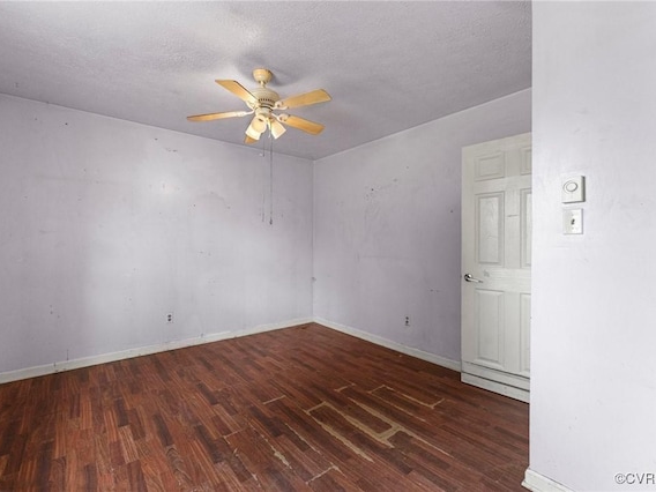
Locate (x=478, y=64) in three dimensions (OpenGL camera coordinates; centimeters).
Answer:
(115, 139, -241)

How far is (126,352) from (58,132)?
247 cm

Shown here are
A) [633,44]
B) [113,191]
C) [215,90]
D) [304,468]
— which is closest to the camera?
[633,44]

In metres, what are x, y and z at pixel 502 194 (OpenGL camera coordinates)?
(1.53, 0.45, -2.78)

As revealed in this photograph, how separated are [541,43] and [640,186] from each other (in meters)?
0.88

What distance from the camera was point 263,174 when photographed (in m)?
4.59

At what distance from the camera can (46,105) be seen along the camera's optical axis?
9.83 ft

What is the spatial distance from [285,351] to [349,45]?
10.4ft

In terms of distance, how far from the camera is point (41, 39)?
2.00m

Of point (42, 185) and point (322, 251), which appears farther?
point (322, 251)

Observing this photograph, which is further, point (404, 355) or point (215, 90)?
point (404, 355)

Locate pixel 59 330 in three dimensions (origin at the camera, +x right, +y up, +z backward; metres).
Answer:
(-2.77, -0.87, -3.07)

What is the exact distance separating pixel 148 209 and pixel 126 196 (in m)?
0.26

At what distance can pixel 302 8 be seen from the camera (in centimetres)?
179

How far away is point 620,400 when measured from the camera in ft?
4.67

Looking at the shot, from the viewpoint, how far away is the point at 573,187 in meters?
1.56

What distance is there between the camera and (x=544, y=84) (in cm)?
166

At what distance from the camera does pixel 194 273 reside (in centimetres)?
397

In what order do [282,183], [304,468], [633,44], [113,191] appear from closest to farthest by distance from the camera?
[633,44] → [304,468] → [113,191] → [282,183]

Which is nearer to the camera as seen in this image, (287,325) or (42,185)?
(42,185)

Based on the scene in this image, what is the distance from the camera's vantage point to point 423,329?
3.65m

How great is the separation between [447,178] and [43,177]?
4.19 metres

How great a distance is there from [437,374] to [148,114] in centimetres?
409
